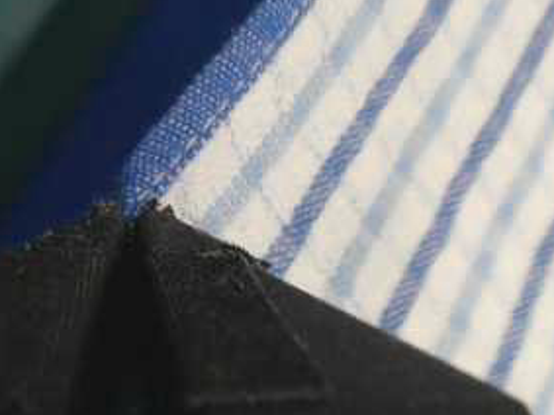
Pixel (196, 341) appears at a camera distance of 10.9 centimetres.
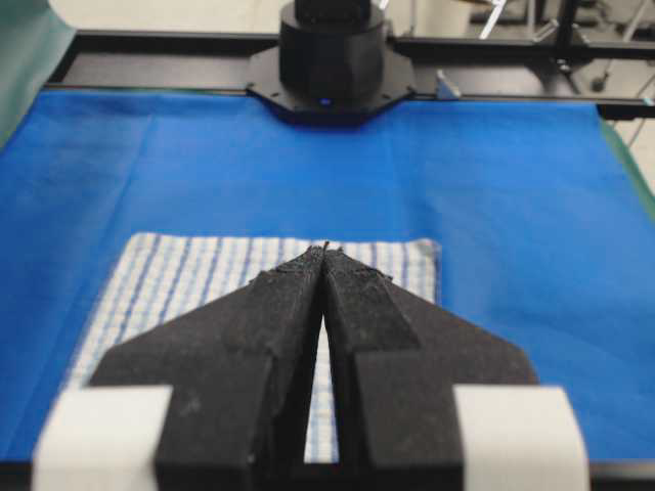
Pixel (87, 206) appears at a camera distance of 57.9 centimetres.
